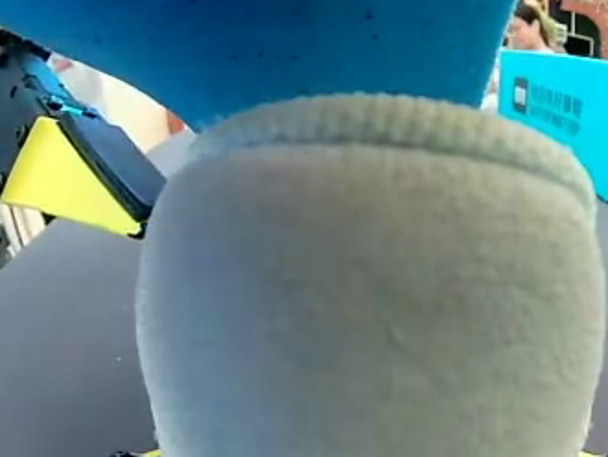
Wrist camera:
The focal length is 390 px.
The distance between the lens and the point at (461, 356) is 1.6 in.
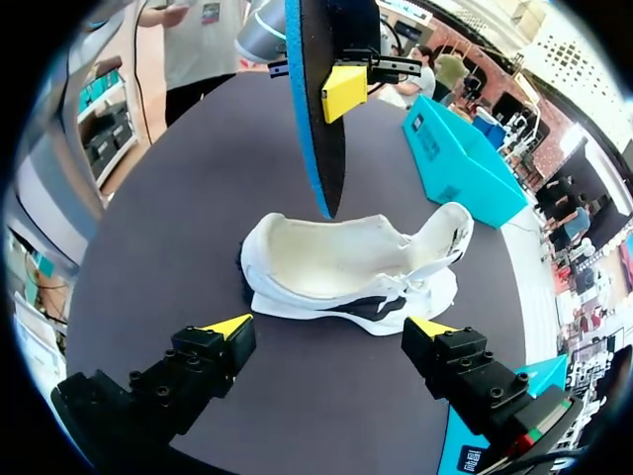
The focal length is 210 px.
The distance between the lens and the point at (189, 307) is 8.0 in.
